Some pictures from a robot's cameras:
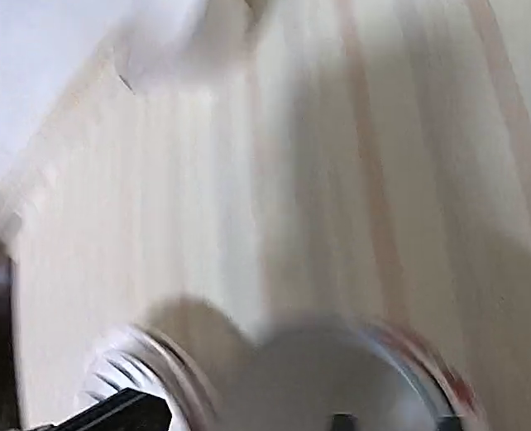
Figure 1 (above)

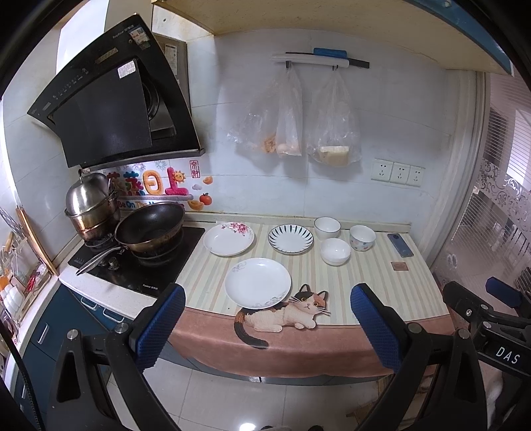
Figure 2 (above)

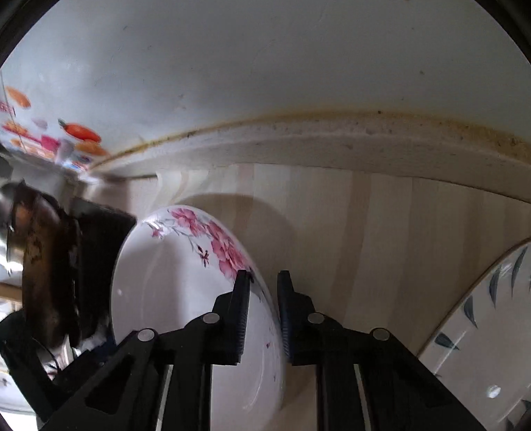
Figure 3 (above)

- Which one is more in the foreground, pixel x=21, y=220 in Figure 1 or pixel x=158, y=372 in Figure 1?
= pixel x=158, y=372 in Figure 1
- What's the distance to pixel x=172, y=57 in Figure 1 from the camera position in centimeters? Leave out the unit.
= 33.2
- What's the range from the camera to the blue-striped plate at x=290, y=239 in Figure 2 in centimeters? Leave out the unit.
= 83.1
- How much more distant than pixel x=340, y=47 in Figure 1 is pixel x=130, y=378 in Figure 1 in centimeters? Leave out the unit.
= 4.7
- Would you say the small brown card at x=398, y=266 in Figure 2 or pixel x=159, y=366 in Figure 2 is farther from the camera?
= pixel x=159, y=366 in Figure 2
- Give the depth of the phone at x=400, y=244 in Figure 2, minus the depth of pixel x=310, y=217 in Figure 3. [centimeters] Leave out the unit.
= 63.4
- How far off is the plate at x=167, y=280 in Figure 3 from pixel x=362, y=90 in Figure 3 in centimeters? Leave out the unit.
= 21.5
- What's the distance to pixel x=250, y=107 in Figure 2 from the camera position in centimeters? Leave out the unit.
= 56.9
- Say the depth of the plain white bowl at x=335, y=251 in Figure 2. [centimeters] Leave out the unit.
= 73.8
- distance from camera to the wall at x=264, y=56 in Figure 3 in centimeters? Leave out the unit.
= 7.2
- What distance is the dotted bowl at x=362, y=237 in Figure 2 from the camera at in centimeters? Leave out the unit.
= 77.5
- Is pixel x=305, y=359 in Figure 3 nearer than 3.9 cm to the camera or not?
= No
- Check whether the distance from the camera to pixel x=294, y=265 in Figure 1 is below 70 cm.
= Yes
